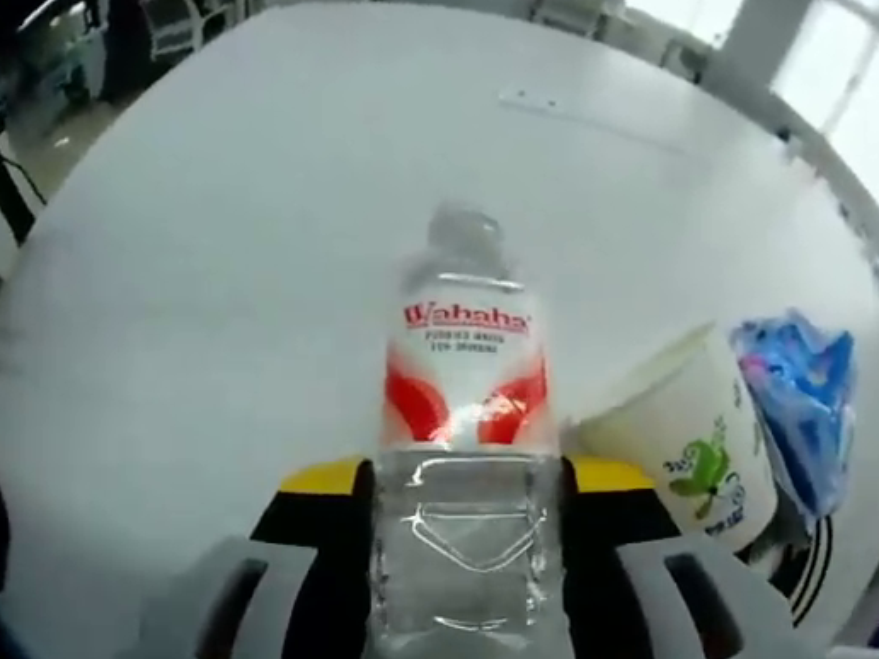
Grasp planning: width of the red-white label at x=464, y=387?
Answer:
0.044 metres
Give me the range from the camera to the red-white label at x=464, y=387.
Answer:
0.091 metres
Find the depth of the paper cup at x=683, y=421.
Answer:
0.092 metres
